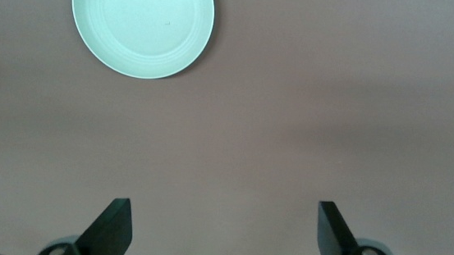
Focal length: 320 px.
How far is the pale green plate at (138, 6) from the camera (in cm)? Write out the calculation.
True span ≈ 23.1 cm
Edge pixels: (72, 6), (213, 6)
Apparent span = 213 - 72 = 141 px
Depth = focal length * true span / apparent span = 320 * 23.1 / 141 = 52.4 cm
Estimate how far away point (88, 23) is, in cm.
52.5
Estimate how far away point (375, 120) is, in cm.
56.2
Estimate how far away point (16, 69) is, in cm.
55.2
